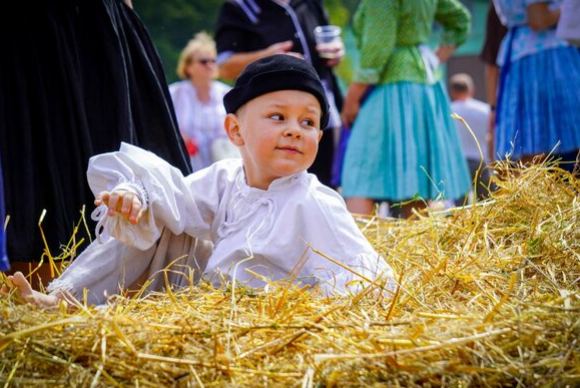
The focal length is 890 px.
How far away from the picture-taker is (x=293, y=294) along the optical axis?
92.5 inches

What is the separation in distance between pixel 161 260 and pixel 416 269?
0.82 meters

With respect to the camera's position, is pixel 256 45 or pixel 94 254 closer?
pixel 94 254

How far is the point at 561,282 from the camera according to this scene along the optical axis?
252 centimetres

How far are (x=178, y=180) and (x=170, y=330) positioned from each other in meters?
0.86

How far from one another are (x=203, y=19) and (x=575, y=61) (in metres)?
16.7

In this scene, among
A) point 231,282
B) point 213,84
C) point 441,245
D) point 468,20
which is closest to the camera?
point 231,282

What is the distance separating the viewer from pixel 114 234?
8.70 ft

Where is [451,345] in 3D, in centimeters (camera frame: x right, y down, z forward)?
(34, 32, 186)

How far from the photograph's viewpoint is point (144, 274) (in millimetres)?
2920

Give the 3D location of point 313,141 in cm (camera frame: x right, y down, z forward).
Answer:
(7, -16, 278)

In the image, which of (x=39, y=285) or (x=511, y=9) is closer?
(x=39, y=285)

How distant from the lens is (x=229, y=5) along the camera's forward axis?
5186mm

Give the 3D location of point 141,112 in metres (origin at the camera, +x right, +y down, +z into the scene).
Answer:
(-0.54, -0.29, 3.23)

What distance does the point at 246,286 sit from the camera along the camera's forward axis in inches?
100

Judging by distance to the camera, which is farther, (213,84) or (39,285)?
(213,84)

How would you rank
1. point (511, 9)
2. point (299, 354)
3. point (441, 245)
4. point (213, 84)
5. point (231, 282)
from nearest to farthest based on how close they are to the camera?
point (299, 354)
point (231, 282)
point (441, 245)
point (511, 9)
point (213, 84)

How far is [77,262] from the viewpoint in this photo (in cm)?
276

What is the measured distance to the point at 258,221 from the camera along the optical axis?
9.11 feet

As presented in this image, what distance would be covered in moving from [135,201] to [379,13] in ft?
9.14

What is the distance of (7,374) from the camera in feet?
6.07

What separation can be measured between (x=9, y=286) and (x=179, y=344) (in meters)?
0.64

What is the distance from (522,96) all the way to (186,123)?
3.73 metres
